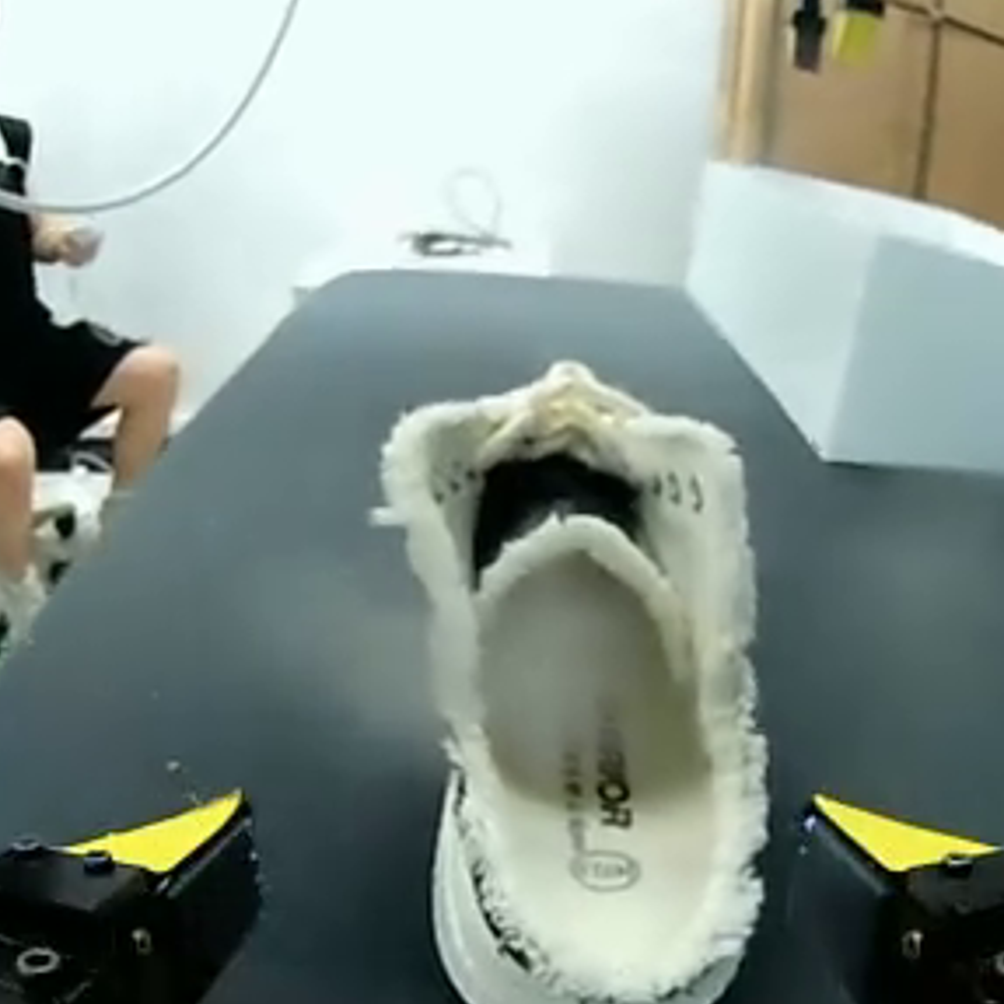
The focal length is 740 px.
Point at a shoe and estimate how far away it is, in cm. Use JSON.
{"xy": [589, 599], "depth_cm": 19.9}
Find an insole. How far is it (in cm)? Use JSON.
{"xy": [606, 806], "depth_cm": 18.6}
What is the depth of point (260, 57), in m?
1.222
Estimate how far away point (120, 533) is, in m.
0.309
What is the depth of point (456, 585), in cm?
17.0
